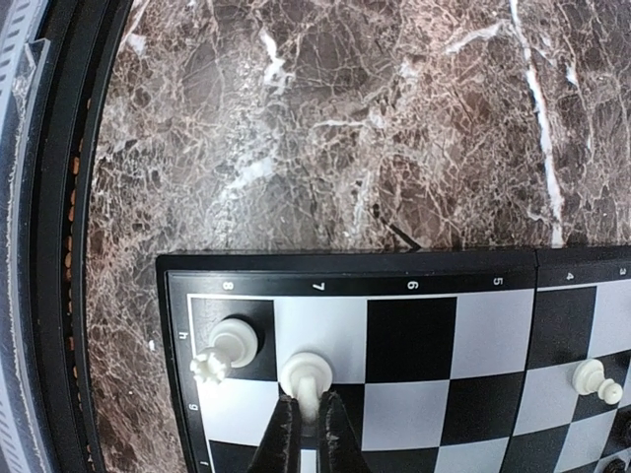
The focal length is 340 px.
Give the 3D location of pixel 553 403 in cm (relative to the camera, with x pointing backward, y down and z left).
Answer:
(-10.3, 7.0, -10.3)

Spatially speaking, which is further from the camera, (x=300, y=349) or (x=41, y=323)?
(x=41, y=323)

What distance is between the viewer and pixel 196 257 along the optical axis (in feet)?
0.385

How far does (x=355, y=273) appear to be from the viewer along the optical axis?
11.0 cm

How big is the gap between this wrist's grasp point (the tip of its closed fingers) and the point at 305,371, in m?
0.014

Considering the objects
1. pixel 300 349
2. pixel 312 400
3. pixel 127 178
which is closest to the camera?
pixel 312 400

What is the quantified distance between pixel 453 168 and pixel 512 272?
4.5 centimetres

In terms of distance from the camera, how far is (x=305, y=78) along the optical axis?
0.124 m

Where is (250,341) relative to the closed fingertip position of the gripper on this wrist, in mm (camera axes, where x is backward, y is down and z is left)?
(-16, -17, 19)

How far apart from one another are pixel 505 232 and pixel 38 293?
233mm

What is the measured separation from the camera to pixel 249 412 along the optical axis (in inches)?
4.62

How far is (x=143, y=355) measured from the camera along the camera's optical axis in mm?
140

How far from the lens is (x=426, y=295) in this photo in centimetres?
10.8

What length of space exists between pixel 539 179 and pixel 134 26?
0.201 meters

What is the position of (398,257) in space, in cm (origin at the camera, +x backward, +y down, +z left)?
(-10.9, 0.7, -3.1)

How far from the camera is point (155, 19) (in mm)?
130

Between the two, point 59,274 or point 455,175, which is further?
point 59,274

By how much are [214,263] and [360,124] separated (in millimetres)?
75

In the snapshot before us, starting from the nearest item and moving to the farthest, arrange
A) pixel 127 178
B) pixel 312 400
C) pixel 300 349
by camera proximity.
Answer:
pixel 312 400 < pixel 300 349 < pixel 127 178

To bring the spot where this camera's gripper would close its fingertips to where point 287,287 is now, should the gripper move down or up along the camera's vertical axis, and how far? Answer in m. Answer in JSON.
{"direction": "up", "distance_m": 0.035}

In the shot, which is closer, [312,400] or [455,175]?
[312,400]

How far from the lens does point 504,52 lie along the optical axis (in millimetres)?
114

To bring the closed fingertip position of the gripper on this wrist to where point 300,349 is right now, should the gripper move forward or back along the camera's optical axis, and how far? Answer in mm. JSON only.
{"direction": "forward", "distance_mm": 20}

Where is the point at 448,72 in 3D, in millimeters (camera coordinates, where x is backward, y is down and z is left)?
(-118, -67, -57)

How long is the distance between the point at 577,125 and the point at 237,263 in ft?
0.512

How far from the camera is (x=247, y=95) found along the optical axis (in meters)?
0.127

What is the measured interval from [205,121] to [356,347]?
0.346ft
